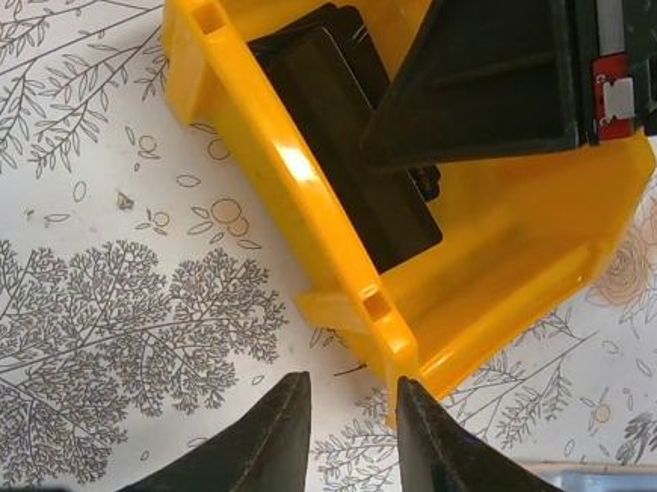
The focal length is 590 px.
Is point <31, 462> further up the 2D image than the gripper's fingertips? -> No.
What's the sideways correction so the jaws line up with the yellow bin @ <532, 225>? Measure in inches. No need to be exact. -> Should be 3 inches to the right.
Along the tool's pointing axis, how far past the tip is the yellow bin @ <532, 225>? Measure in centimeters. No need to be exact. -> About 12 centimeters, forward only.
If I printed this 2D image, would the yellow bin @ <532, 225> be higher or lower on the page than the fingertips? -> The yellow bin @ <532, 225> is higher in the 2D image.
